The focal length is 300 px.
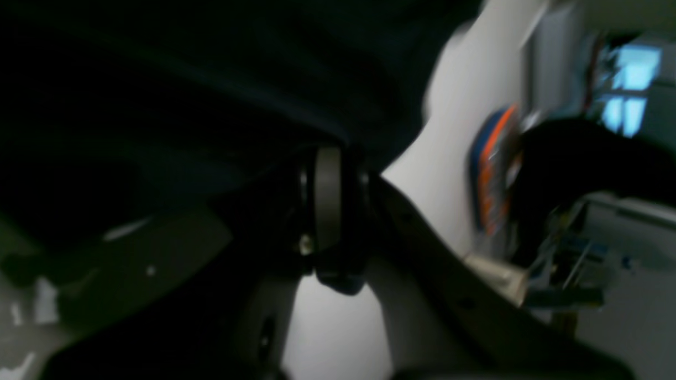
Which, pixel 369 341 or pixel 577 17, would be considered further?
pixel 577 17

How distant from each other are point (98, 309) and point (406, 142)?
0.23 meters

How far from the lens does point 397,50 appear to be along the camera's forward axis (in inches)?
8.76

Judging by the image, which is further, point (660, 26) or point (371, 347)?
point (660, 26)

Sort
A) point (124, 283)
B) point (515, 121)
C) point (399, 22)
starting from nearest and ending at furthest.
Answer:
1. point (124, 283)
2. point (399, 22)
3. point (515, 121)

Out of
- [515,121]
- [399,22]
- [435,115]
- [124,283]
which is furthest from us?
[515,121]

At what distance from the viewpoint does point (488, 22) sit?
1.161 feet

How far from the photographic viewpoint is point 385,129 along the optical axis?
0.796 feet

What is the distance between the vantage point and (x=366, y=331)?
0.34 m

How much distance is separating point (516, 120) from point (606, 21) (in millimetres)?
293

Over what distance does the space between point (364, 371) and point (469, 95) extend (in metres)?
0.36

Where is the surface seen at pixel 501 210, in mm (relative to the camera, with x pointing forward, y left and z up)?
(539, -291, -37)

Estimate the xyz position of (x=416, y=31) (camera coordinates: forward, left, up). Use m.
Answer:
(0.237, -0.062, 0.124)

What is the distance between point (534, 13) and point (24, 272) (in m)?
0.61

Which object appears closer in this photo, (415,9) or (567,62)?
(415,9)

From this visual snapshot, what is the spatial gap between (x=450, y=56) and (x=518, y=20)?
0.20m

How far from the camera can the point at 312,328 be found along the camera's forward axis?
26.8 centimetres

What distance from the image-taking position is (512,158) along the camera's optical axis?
505 mm

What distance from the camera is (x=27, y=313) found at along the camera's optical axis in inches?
4.38

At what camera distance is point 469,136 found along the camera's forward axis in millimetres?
411

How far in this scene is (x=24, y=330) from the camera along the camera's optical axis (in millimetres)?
112

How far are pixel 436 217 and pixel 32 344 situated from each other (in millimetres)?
380

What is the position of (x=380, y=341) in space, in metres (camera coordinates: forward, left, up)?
(0.380, -0.054, -0.191)
